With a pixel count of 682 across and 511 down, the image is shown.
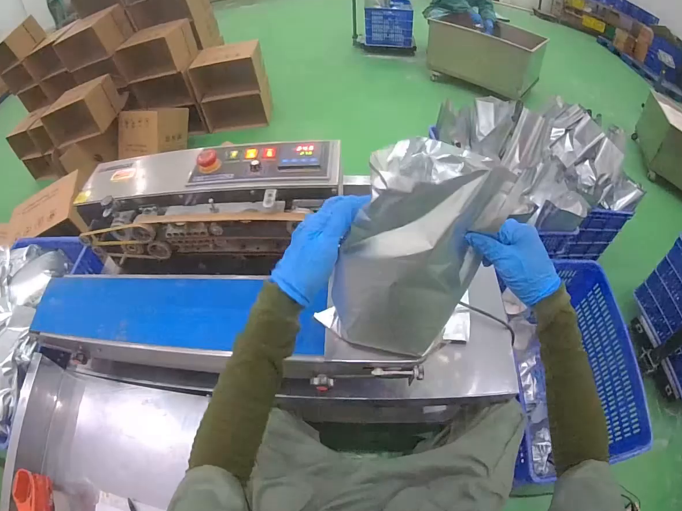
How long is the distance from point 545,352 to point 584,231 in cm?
121.0

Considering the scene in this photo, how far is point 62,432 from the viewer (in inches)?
21.74

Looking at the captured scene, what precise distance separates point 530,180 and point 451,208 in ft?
2.85

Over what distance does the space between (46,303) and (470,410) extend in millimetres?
981

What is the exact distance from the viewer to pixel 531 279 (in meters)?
0.35

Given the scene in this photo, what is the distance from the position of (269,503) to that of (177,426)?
0.741 feet

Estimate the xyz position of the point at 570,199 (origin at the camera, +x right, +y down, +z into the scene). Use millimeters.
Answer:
(789, -210, 1036)

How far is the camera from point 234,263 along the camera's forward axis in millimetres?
720

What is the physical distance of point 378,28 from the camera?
123.57 inches

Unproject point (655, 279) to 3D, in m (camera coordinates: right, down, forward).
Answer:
(1.323, 0.058, 1.051)

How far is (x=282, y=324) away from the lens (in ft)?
1.15

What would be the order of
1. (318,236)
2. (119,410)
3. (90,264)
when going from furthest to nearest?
1. (90,264)
2. (119,410)
3. (318,236)

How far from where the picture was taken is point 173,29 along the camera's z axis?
1.72m

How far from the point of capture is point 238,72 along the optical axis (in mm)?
1905

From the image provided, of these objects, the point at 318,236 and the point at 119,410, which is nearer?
the point at 318,236

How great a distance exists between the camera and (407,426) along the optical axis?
0.99 metres

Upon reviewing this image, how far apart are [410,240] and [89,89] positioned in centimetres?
239.3

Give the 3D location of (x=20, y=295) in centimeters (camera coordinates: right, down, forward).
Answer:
(-83.1, 7.9, 64.0)

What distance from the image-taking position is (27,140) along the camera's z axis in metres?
1.93

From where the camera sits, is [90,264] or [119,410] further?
[90,264]

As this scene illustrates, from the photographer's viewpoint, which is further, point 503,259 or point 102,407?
point 102,407

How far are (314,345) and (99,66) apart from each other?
237.7 cm

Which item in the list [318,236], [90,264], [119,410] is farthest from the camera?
[90,264]
